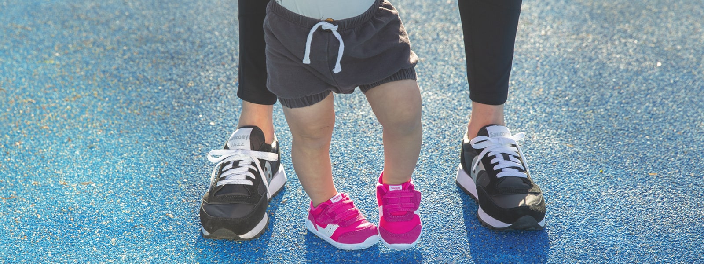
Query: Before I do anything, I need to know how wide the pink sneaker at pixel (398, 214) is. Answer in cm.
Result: about 5.6 centimeters
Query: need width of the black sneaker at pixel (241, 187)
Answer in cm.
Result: about 9.9 centimeters
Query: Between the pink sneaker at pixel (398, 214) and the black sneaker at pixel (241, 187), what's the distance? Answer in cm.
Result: about 23.7 centimeters
